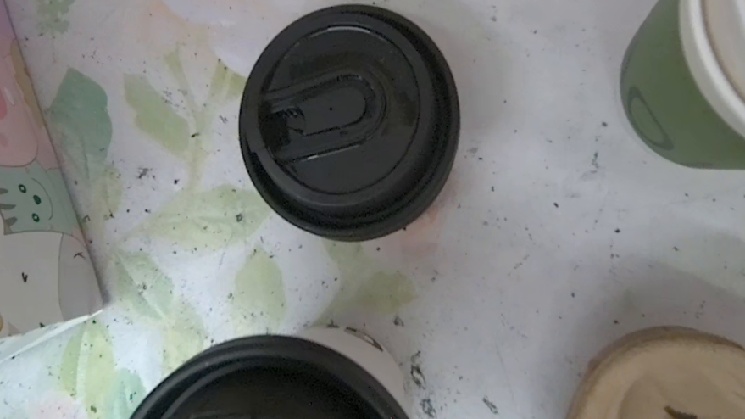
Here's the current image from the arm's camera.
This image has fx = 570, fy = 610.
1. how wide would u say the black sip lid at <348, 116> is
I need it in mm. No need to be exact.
82
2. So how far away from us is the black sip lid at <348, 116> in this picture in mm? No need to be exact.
212
